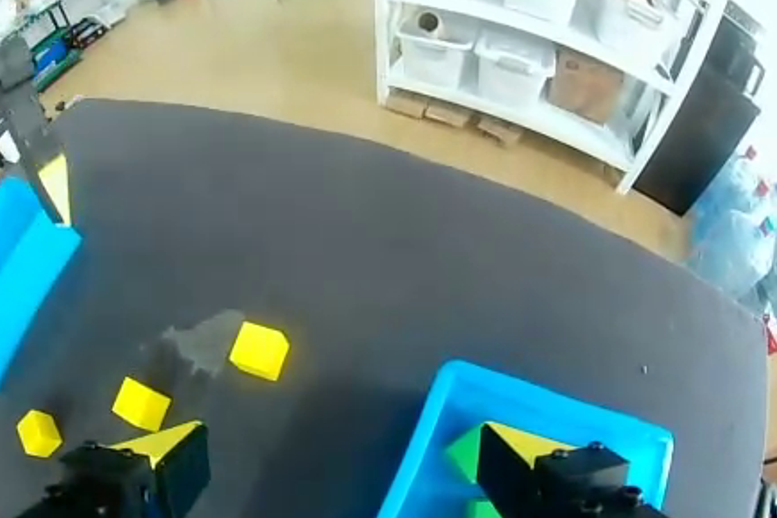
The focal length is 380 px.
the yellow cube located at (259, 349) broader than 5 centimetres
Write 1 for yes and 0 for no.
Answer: 0
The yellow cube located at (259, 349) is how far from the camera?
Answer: 25.2 centimetres
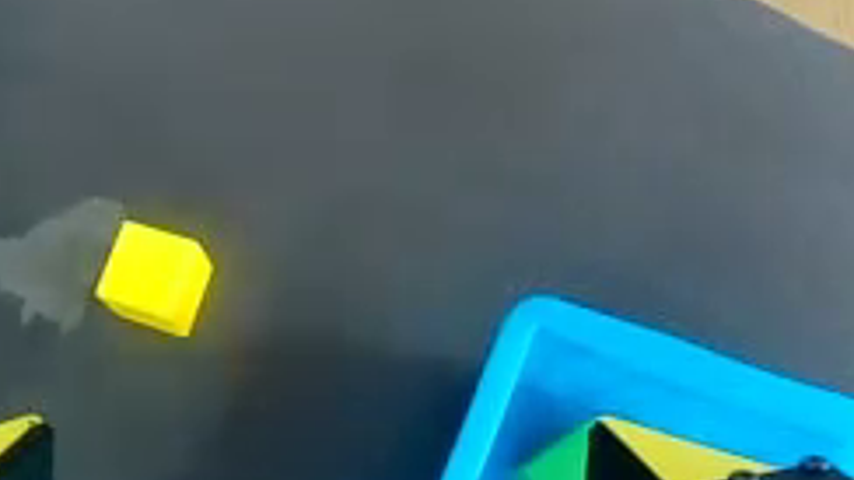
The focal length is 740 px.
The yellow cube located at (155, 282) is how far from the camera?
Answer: 25.1 centimetres
